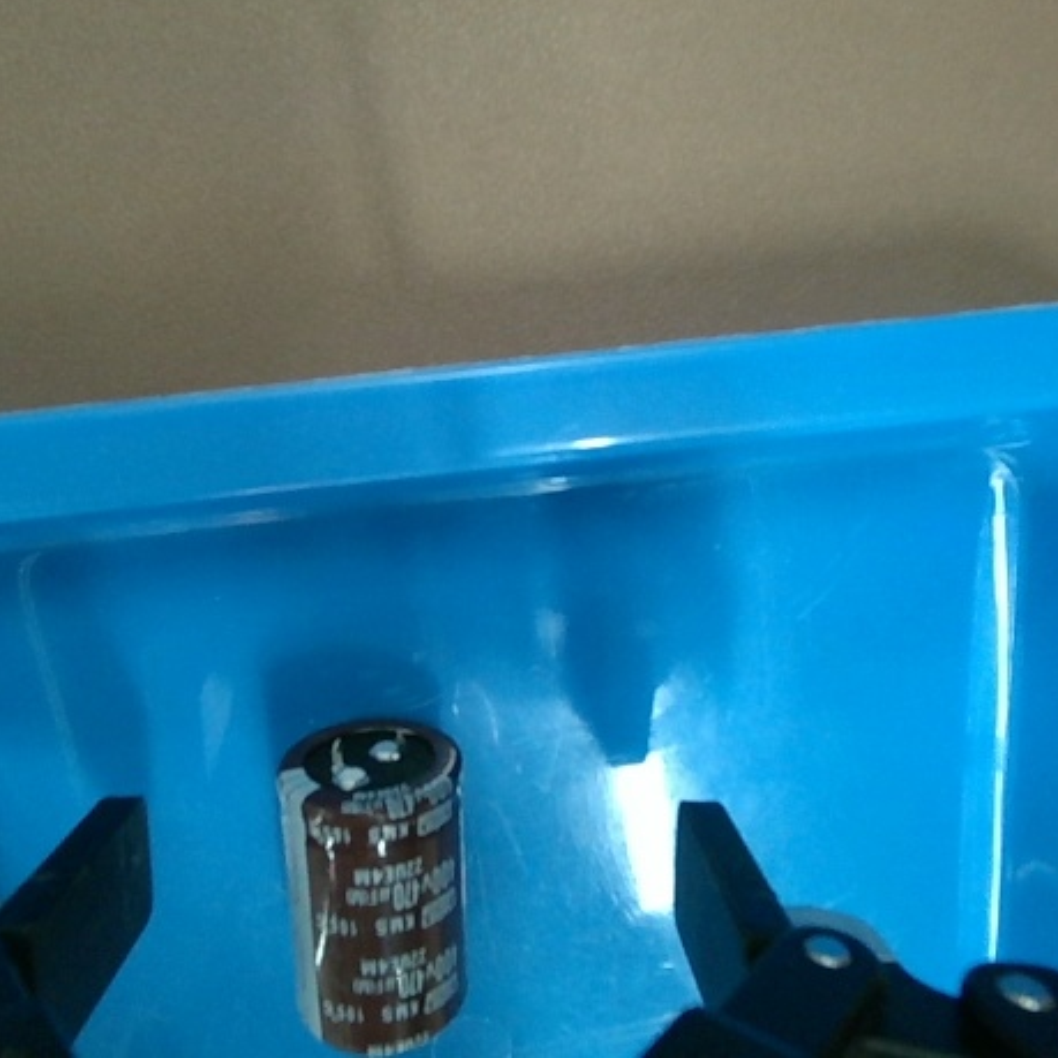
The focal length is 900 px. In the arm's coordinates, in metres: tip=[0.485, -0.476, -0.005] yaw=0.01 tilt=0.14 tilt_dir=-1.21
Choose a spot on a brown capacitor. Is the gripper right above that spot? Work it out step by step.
Brown capacitor: pixel (379, 877)
Spot straight below the gripper: (412, 852)
Error right in the picture ≈ -0.004 m
Error up in the picture ≈ 0.014 m (as if seen from straight overhead; perspective puts the point's pixel below the landing spot)
Picture right, in the arm's axes = (cos(yaw), sin(yaw)) = (cos(0.01), sin(0.01)) = (1.000, 0.010)
Picture up, in the arm's axes = (-sin(yaw), cos(yaw)) = (-0.010, 1.000)
Move = error right * picture right + error up * picture up = -0.004 * (1.000, 0.010) + 0.014 * (-0.010, 1.000) = (-0.004, 0.014) m
Goal = tip + move = (0.485, -0.476) + (-0.004, 0.014) = (0.481, -0.462) m
Distance to move = sqrt((-0.004)^2 + 0.014^2) = 0.015 m
Lined up (within 0.02 m)? 0.015 < 0.02, so yes
